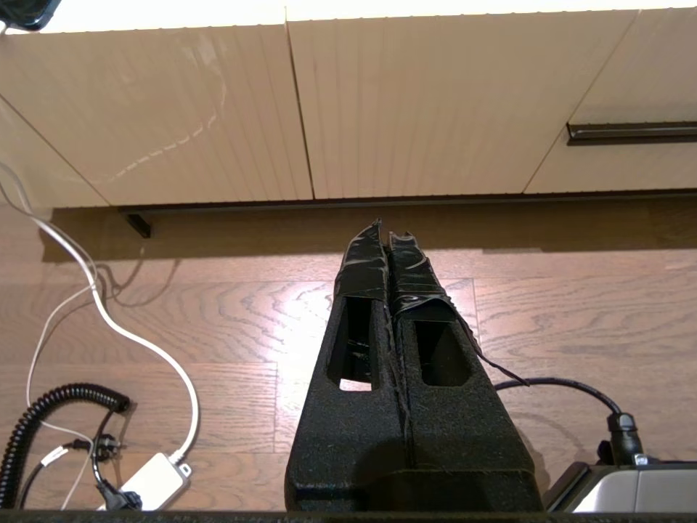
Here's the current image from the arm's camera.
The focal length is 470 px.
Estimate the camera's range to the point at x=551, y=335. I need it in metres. Looks like 0.765m.
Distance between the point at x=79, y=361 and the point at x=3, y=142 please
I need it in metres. I get 0.374m.
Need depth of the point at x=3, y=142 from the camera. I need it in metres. The point at x=3, y=142 sits about 0.562m away.
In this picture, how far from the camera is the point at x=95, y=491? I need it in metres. Around 0.709m.
